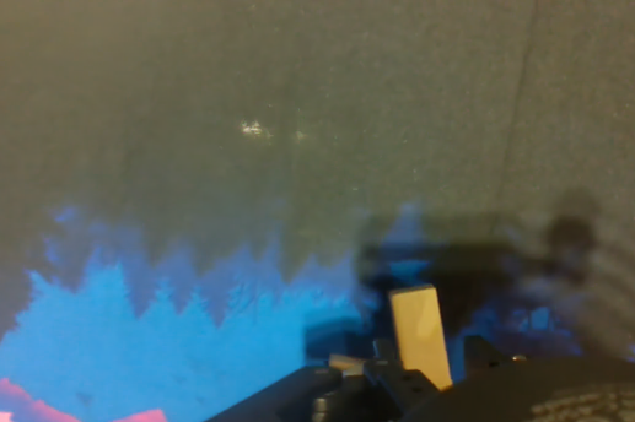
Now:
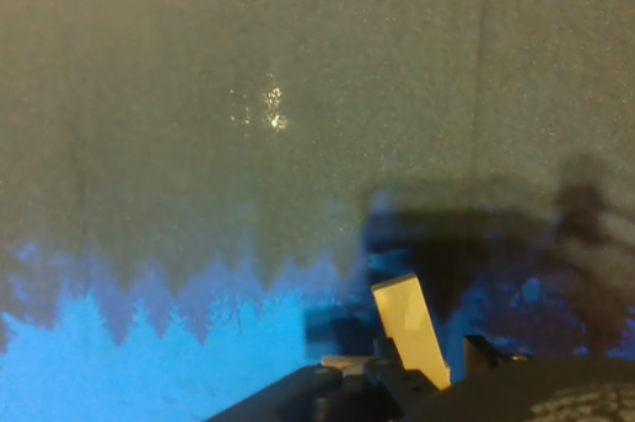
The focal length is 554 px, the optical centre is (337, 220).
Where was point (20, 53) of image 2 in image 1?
[87, 28]
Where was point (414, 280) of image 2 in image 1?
[432, 290]
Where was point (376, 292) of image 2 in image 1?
[393, 297]
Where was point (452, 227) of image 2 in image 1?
[472, 247]
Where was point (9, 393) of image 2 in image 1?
[24, 350]
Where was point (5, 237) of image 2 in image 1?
[45, 199]
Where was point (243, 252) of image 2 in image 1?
[269, 244]
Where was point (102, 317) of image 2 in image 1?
[126, 288]
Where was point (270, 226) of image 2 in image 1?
[299, 222]
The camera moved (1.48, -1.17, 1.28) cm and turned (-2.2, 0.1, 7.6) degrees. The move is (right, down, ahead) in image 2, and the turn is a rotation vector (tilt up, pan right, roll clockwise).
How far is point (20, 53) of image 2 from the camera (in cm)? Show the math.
In image 1: (87, 28)
Lens distortion: small
Without the rotation = (87, 28) rotated by (2.2, -0.1, -7.6) degrees = (58, 39)
Parallax in x = 58 - 20 = 38 px
Pixels from centre = 58 - 337 = -279 px
Depth = (focal length · move right - pixels from centre · move ahead) / parallax = (554 · 1.48 - (-279) · 1.28) / 38 = (819.92 - (-357.12)) / 38 = 1177.04 / 38 = 31.0 cm
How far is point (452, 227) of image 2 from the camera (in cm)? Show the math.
In image 1: (472, 247)
Lens distortion: small
Without the rotation = (472, 247) rotated by (2.2, -0.1, -7.6) degrees = (472, 208)
Parallax in x = 472 - 452 = 20 px
Pixels from centre = 472 - 337 = 135 px
Depth = (focal length · move right - pixels from centre · move ahead) / parallax = (554 · 1.48 - 135 · 1.28) / 20 = (819.92 - 172.8) / 20 = 647.12 / 20 = 32.4 cm
